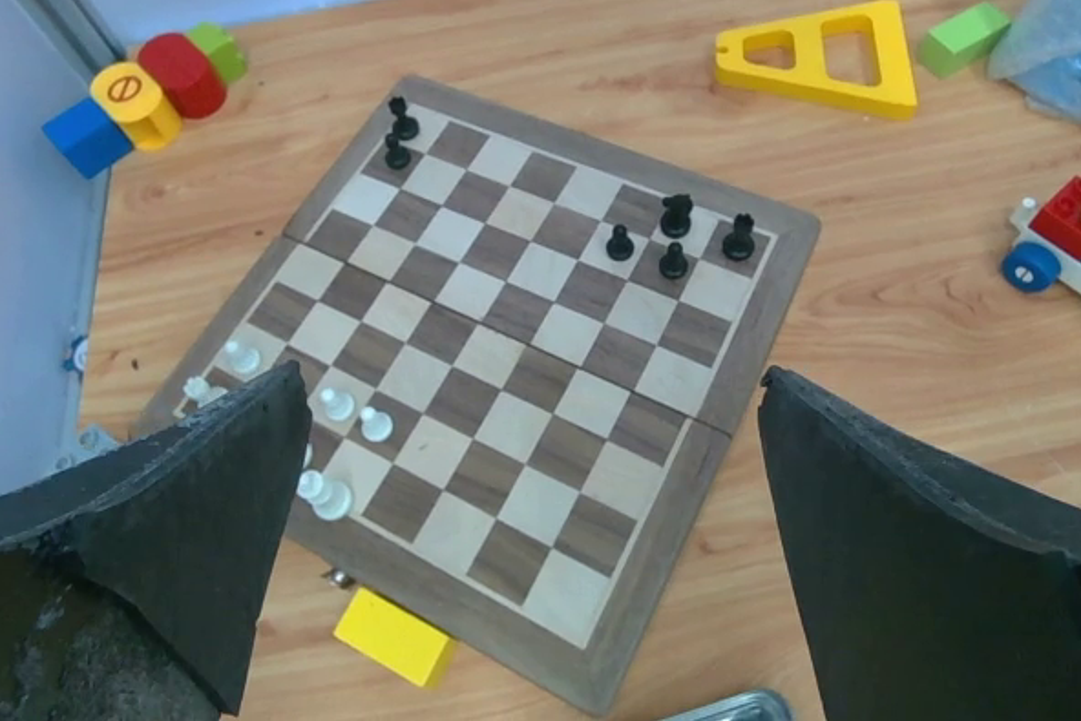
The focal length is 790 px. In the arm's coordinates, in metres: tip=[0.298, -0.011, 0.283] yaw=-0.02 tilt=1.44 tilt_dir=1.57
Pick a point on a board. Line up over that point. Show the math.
Board: pixel (561, 367)
Spot straight below the gripper: (603, 612)
Offset right in the picture: about -0.017 m
Offset up in the picture: about 0.121 m
Picture right, in the arm's axes = (cos(yaw), sin(yaw)) = (cos(-0.02), sin(-0.02)) = (1.000, -0.020)
Picture up, in the arm's axes = (-sin(yaw), cos(yaw)) = (0.020, 1.000)
Move = offset right * picture right + offset up * picture up = -0.017 * (1.000, -0.020) + 0.121 * (0.020, 1.000) = (-0.015, 0.121) m
New position = tip + move = (0.298, -0.011) + (-0.015, 0.121) = (0.283, 0.110) m
Length of the move = sqrt((-0.015)^2 + 0.121^2) = 0.122 m
Lined up before the move (within 0.02 m)? 0.122 >= 0.02, so no
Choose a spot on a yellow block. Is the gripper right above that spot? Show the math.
Yellow block: pixel (888, 97)
Spot straight below the gripper: (603, 612)
Offset right in the picture: about 0.191 m
Offset up in the picture: about 0.303 m
Picture right, in the arm's axes = (cos(yaw), sin(yaw)) = (cos(-0.02), sin(-0.02)) = (1.000, -0.020)
Picture up, in the arm's axes = (-sin(yaw), cos(yaw)) = (0.020, 1.000)
Move = offset right * picture right + offset up * picture up = 0.191 * (1.000, -0.020) + 0.303 * (0.020, 1.000) = (0.197, 0.299) m
New position = tip + move = (0.298, -0.011) + (0.197, 0.299) = (0.495, 0.288) m
Length of the move = sqrt(0.197^2 + 0.299^2) = 0.358 m
Lined up (within 0.02 m)? 0.358 >= 0.02, so no
